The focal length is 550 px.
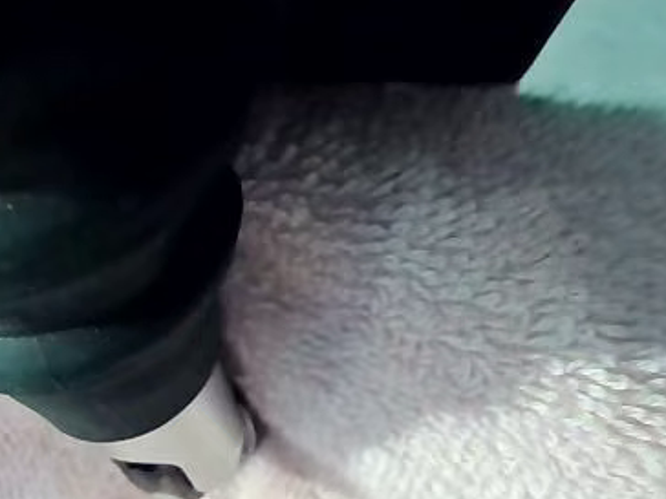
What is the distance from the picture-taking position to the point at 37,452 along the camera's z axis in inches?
3.58

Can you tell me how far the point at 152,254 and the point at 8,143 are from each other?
0.75 inches

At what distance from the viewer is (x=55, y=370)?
59mm

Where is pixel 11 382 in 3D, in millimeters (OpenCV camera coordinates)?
(-36, 15, 58)

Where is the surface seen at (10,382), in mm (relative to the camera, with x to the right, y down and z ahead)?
(-36, 15, 58)

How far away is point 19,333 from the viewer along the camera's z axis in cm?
5.8

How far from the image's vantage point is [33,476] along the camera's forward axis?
0.09m

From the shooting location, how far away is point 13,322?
57 mm

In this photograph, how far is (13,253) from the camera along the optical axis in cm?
5.0

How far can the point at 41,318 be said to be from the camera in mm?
57

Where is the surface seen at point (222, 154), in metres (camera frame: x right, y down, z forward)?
(-0.012, -0.011, 0.062)

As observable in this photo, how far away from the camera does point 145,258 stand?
0.06 meters

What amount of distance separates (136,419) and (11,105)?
4.5 centimetres

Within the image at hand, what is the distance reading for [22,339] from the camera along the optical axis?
58 mm
